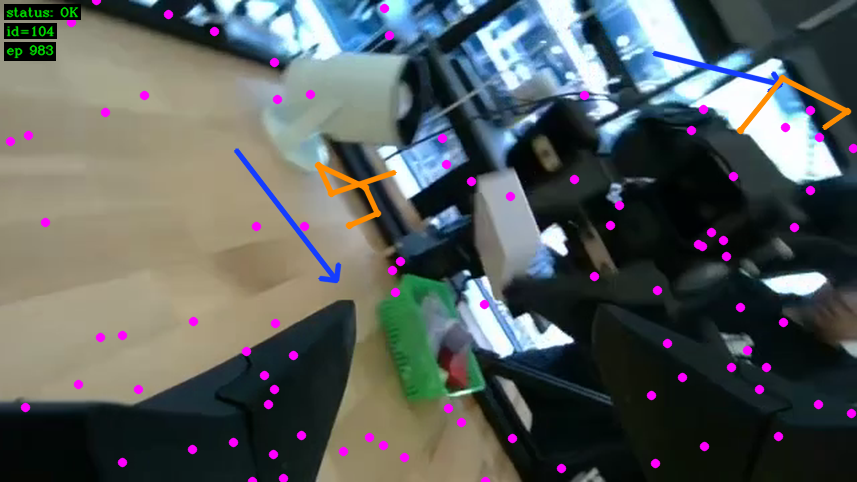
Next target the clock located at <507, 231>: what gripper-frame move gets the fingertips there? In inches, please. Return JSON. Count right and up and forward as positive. {"right_in": 0.7, "up_in": 0.1, "forward_in": 2.5}
